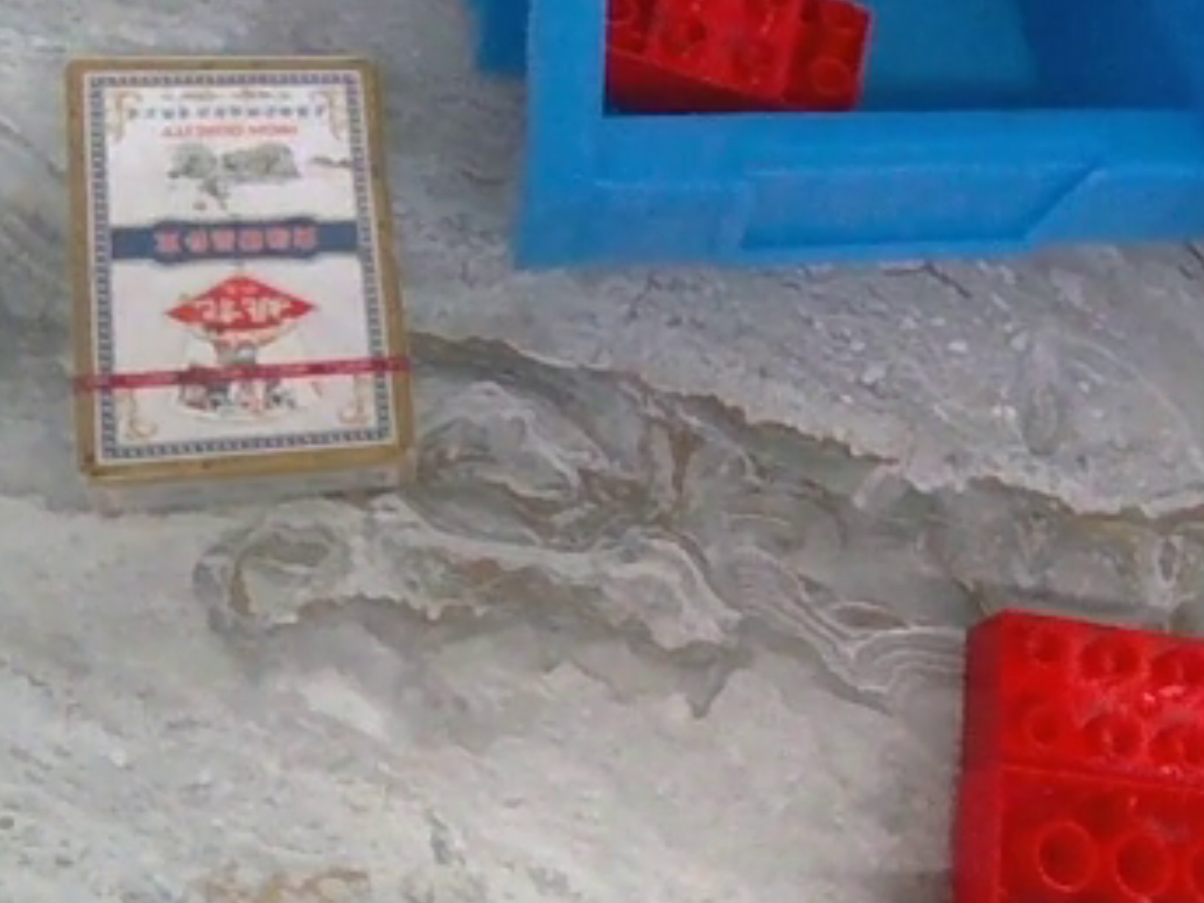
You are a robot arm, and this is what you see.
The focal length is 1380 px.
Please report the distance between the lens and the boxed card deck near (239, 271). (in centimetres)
26.1 cm

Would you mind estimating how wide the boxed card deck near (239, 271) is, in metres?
0.057 m

